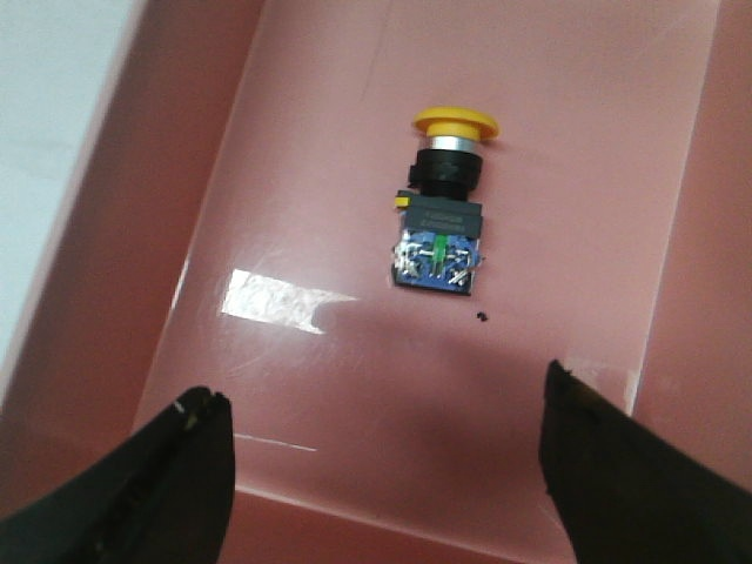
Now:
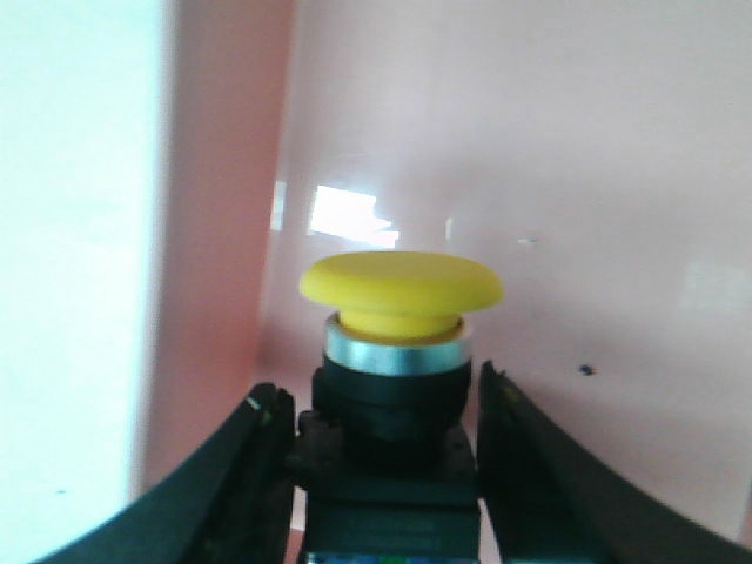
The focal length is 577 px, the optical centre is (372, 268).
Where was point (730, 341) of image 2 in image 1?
[602, 291]
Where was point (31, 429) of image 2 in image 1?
out of view
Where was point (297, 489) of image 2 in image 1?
on the gripper
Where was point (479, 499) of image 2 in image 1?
on the gripper
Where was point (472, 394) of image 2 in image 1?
on the gripper
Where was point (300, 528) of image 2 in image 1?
moved
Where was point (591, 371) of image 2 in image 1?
[486, 314]
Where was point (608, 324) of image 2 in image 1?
[500, 272]
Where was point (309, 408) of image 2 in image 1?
on the gripper
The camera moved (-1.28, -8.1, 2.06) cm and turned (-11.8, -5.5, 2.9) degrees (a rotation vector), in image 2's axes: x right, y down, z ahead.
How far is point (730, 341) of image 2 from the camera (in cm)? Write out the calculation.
Same point in image 1: (602, 291)
Lens distortion: small
Without the rotation = (602, 291) rotated by (11.8, 5.5, -2.9) degrees = (671, 156)
Disparity in y = 156 - 341 = -185 px
Pixels from centre = 156 - 268 = -112 px
Depth = (focal length × move down - pixels from centre × move ahead) / disparity = (577 × (-8.1) - (-112) × 2.06) / (-185) = (-4673.7 - (-230.72)) / (-185) = -4442.98 / (-185) = 24.0 cm
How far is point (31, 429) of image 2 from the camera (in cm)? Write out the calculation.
Same point in image 1: out of view, so can't triangulate
Depth by eye ≈ 26.7 cm
